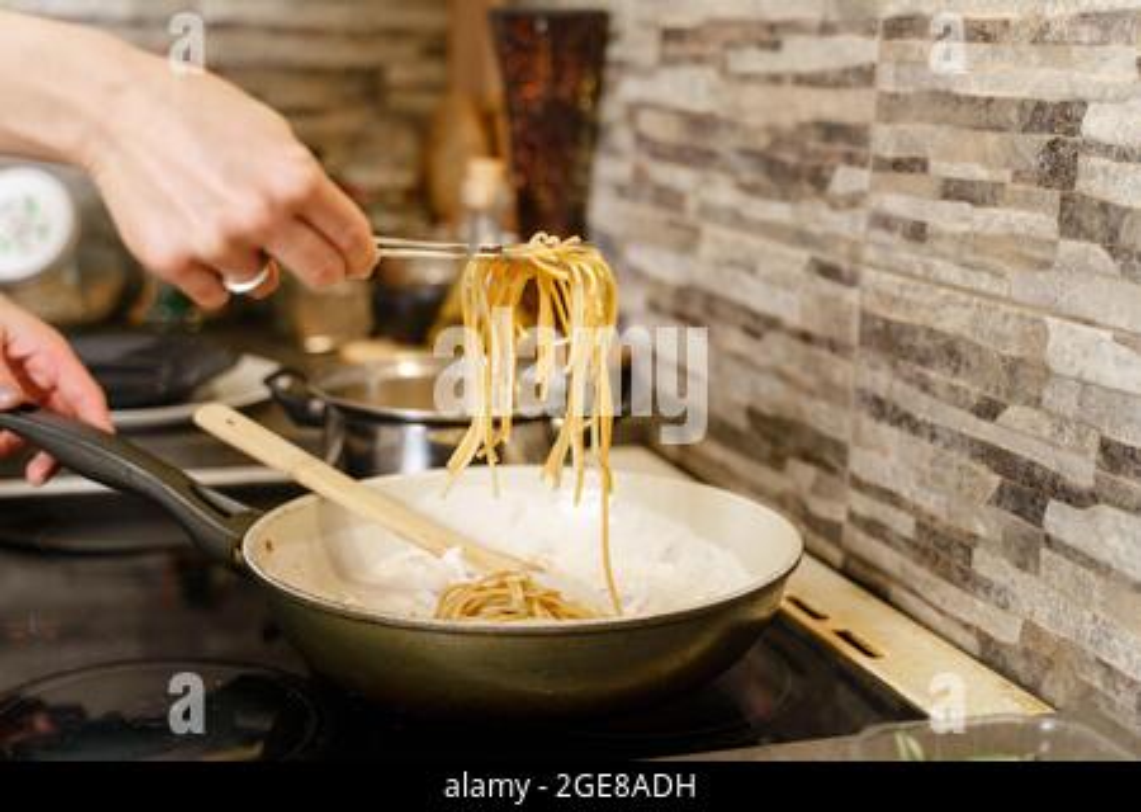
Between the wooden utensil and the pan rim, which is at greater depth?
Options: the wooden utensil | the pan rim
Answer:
the wooden utensil
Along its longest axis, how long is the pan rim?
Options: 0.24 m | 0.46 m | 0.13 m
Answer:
0.24 m
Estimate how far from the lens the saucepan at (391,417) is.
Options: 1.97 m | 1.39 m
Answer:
1.39 m
